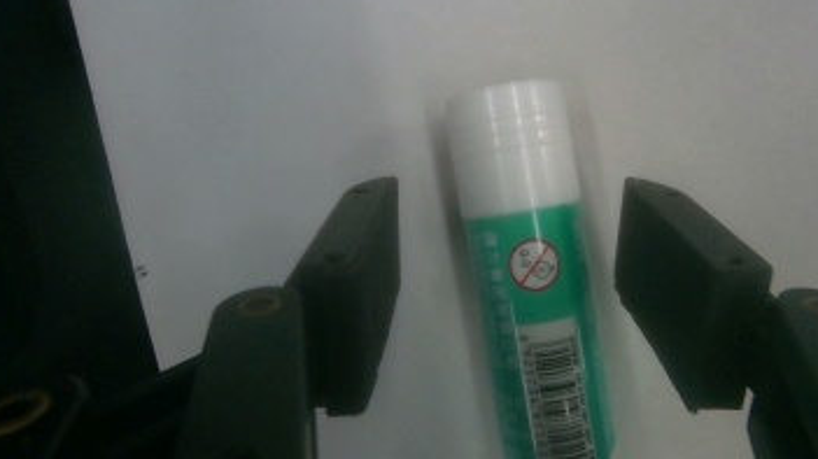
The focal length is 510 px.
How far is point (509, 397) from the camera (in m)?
0.10
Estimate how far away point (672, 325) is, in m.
0.08
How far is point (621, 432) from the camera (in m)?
0.12
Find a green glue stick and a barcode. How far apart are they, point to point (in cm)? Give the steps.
Green glue stick: at (509, 129), depth ≈ 10.0 cm
Barcode: at (551, 357), depth ≈ 9.8 cm
Difference in the image plane ≈ 4.5 cm
Depth difference = 10.0 - 9.8 = 0.2 cm
Distance = √(difference in the image plane² + depth difference²) = √(4.5² + 0.2²) = 4.5 cm
